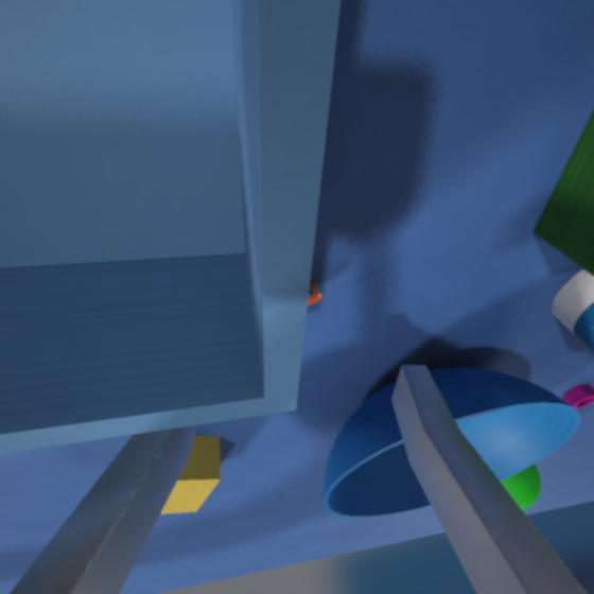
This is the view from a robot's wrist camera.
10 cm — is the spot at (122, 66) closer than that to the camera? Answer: yes
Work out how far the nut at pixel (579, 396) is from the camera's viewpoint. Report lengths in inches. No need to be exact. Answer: Roughly 10 in.
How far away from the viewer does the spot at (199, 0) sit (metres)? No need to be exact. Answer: Around 0.07 m.
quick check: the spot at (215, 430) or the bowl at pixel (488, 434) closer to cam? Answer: The spot at (215, 430) is closer.
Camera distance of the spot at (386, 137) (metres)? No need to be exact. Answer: I'd say 0.10 m.
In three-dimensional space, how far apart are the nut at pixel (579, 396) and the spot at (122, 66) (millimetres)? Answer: 340 mm
